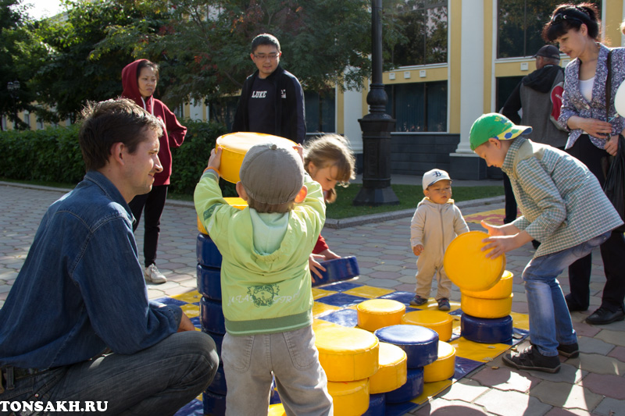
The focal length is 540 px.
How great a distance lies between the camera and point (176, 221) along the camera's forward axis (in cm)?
899

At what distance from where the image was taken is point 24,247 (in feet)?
22.6

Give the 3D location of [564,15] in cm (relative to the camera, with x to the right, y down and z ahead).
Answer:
(165, -127, 357)

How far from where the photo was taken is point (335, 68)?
12016 millimetres

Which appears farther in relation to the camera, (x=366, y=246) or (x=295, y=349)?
(x=366, y=246)

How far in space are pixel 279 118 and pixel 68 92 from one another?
19237 mm

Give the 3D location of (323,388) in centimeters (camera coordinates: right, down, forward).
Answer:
(4, 70, 210)

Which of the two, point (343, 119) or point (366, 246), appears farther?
point (343, 119)

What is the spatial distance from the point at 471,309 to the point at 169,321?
7.18ft

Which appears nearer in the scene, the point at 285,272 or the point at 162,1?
the point at 285,272

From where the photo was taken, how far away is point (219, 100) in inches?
769

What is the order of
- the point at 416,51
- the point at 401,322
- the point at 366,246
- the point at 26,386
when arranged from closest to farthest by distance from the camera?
the point at 26,386
the point at 401,322
the point at 366,246
the point at 416,51

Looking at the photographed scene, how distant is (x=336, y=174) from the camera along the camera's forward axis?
3197mm

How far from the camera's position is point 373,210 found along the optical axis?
9266mm

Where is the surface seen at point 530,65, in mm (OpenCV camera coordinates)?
(6329, -4136, 15812)

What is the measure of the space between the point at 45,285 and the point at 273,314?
2.59 feet

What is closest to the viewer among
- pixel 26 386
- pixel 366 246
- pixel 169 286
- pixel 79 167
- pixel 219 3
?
pixel 26 386

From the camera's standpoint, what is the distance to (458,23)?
55.6 feet

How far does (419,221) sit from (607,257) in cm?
132

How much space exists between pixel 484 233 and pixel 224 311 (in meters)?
1.74

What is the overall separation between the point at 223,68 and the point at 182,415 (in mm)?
9205

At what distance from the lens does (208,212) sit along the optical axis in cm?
214

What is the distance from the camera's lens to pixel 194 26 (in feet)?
38.0
